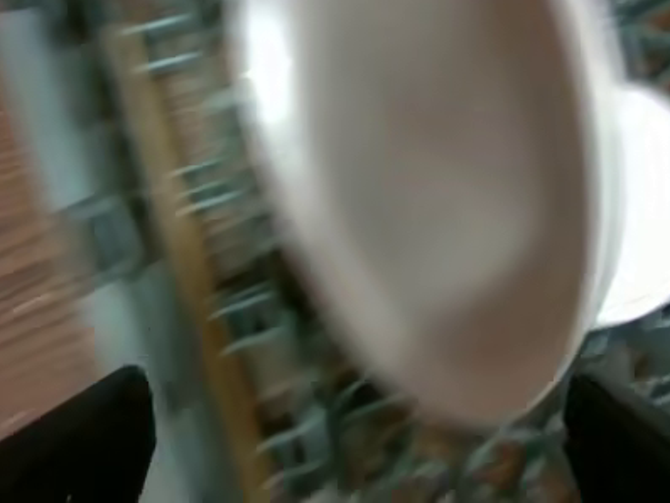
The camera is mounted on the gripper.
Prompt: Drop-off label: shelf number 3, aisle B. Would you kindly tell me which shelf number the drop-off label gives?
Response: Shelf number 3

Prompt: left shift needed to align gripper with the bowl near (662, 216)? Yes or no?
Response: no

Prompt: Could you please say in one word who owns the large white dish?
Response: Unknown

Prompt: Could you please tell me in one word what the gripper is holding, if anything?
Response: Nothing

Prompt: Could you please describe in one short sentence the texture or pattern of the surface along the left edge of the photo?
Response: It is brown with blurry, wood-like streaks.

